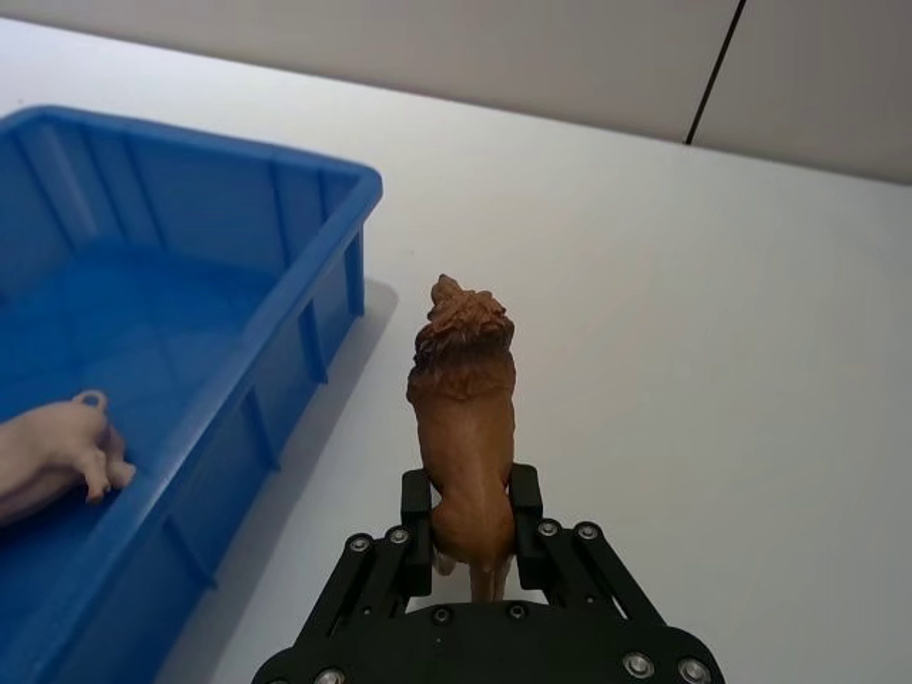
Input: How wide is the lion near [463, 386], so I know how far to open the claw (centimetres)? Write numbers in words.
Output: Three centimetres
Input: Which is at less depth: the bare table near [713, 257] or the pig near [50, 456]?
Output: The pig
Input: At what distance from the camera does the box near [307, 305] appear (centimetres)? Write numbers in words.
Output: Twenty-one centimetres
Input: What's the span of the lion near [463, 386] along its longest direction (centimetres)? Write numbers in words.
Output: Eight centimetres
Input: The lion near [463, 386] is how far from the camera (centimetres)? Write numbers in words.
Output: Seventeen centimetres
